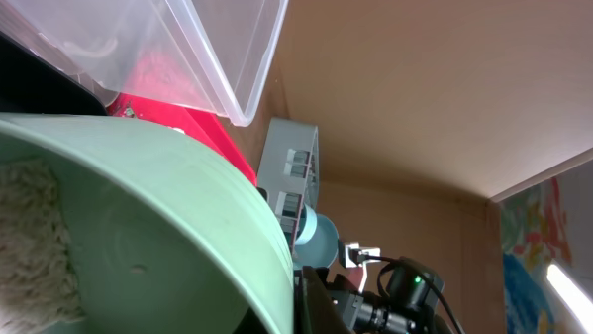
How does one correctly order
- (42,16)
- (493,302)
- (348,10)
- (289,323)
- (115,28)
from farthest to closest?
(493,302)
(348,10)
(115,28)
(42,16)
(289,323)

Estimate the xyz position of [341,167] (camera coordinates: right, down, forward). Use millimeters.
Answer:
(149, 0, 1080)

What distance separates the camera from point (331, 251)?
0.657m

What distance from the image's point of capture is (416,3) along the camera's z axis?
19.19 inches

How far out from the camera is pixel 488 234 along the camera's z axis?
1.048m

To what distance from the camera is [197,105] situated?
18.2cm

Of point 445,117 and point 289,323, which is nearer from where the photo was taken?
point 289,323

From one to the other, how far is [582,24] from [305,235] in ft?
1.812

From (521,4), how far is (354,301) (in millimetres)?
478

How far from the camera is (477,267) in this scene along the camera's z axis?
3.350 ft

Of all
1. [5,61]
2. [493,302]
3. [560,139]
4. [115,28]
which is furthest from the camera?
[493,302]

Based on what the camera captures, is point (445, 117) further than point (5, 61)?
Yes

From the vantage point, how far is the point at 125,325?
12.5cm

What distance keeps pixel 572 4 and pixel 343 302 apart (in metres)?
0.511

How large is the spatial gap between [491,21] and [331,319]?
57.3cm

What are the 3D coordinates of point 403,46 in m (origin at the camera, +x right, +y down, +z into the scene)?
(0.190, -0.215, 0.569)

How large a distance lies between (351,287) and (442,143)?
21.63 inches

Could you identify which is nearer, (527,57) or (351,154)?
(527,57)

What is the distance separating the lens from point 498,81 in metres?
0.599

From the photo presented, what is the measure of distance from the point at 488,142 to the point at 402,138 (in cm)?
20.5

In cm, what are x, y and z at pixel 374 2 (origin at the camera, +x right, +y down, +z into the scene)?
(12.3, -25.8, 50.2)

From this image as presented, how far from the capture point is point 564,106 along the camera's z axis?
2.056 feet

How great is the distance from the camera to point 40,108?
16.2 cm
